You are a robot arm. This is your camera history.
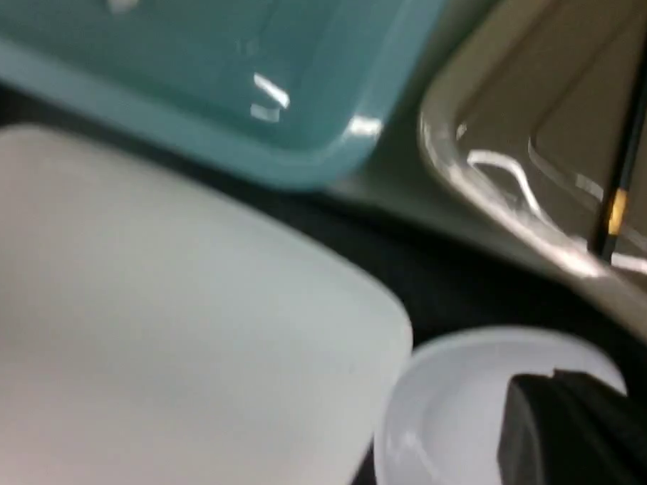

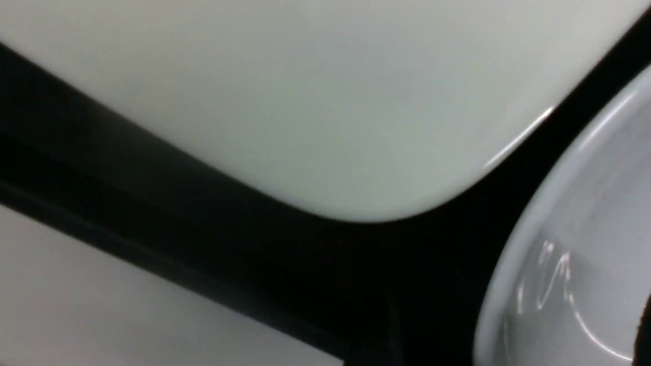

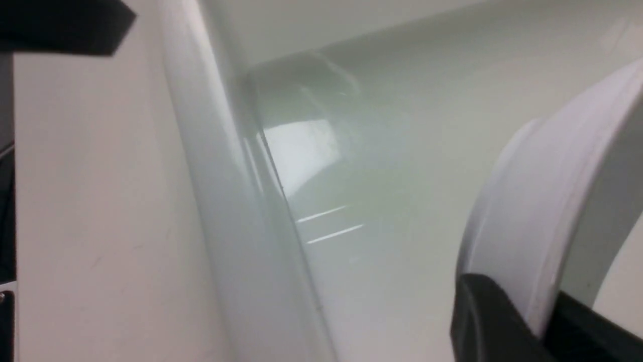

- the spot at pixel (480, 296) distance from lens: 0.10m
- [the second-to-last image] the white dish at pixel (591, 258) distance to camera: 0.14m
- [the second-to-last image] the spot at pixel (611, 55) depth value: 0.12m
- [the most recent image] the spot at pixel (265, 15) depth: 0.44m
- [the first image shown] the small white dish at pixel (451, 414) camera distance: 0.33m
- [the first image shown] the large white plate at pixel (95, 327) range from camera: 0.32m
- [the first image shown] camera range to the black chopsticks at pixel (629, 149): 0.35m
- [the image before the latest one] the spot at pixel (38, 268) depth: 0.13m
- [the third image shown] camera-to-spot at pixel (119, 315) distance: 0.33m
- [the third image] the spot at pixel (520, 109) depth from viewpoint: 0.41m
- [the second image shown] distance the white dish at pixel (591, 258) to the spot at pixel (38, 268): 0.14m
